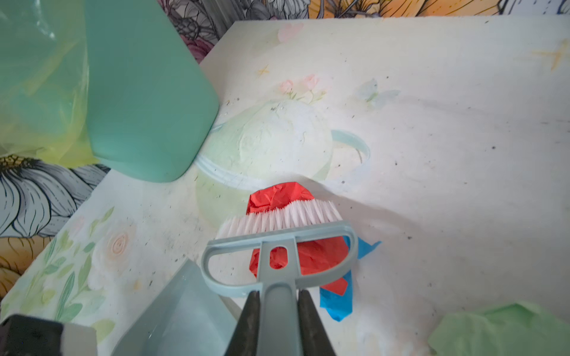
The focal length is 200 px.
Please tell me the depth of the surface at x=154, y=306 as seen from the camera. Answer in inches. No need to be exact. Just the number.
9

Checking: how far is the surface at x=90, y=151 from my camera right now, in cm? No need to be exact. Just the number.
22

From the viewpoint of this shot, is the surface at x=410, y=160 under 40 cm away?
yes

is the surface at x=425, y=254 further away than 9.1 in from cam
no

